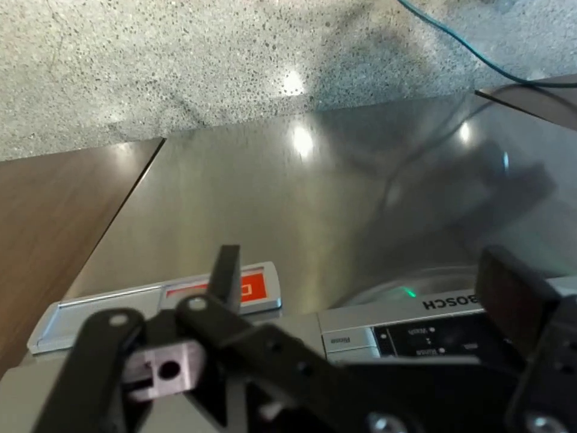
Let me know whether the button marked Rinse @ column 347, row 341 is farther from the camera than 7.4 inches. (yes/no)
yes
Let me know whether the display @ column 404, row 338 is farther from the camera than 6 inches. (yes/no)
yes
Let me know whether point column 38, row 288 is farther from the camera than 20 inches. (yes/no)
no
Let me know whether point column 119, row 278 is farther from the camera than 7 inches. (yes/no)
yes
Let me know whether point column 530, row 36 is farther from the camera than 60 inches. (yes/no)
no
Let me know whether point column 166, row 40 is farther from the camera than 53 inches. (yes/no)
no
